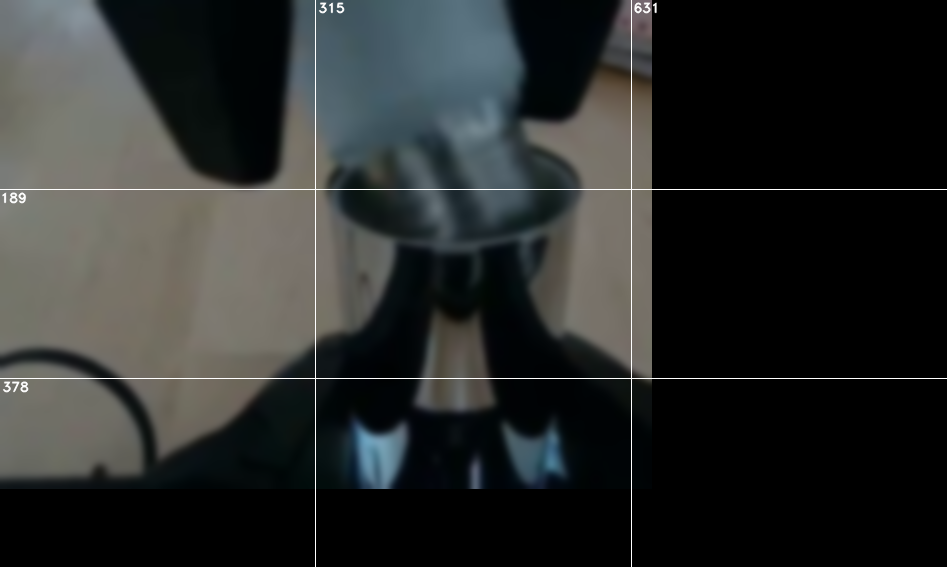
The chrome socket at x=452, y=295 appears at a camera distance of 8.0 cm.
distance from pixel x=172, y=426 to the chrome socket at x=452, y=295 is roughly 16.0 cm
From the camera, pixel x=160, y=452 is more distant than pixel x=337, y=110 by 12.5 cm.
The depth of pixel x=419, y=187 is 8.1 cm.
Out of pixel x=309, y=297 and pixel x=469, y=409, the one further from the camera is pixel x=309, y=297.
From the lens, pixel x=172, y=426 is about 20.9 cm away.
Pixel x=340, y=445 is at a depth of 8.5 cm.
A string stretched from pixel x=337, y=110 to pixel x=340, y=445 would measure 5.0 cm.
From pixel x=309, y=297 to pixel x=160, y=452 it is 7.9 cm.
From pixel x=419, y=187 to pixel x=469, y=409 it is 3.7 cm.
